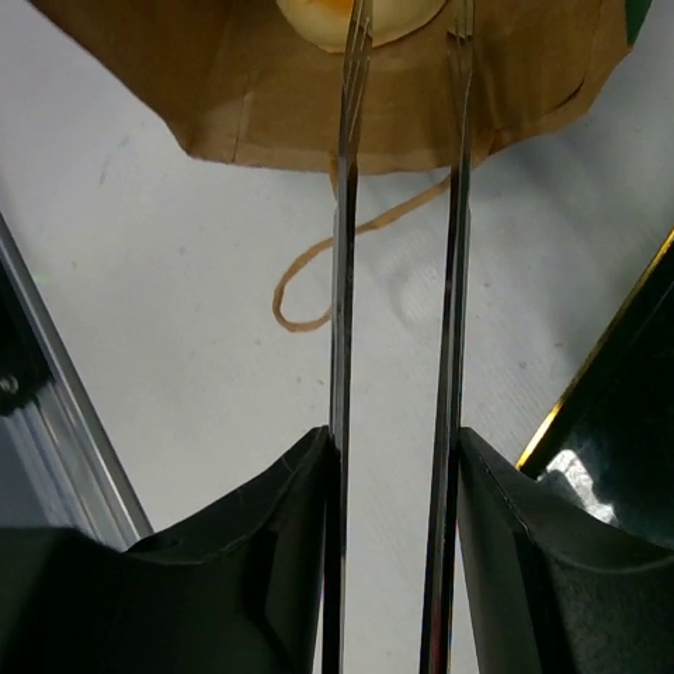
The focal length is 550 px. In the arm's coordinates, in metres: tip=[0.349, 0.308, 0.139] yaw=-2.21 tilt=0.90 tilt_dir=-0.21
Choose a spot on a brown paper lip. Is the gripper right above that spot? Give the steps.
Brown paper lip: at (232, 84)
Where the gripper would land: (518, 365)
Offset right in the picture ~ -0.104 m
Offset up in the picture ~ 0.121 m
Picture right, in the arm's axes = (cos(yaw), sin(yaw)) = (cos(-2.21), sin(-2.21)) = (-0.597, -0.803)
Picture up, in the arm's axes = (-sin(yaw), cos(yaw)) = (0.803, -0.597)
Move = offset right * picture right + offset up * picture up = -0.104 * (-0.597, -0.803) + 0.121 * (0.803, -0.597) = (0.159, 0.011) m
Target = tip + move = (0.349, 0.308) + (0.159, 0.011) = (0.508, 0.319) m
Length of the move = sqrt(0.159**2 + 0.011**2) = 0.159 m
Lined up (within 0.02 m)? 0.159 >= 0.02, so no
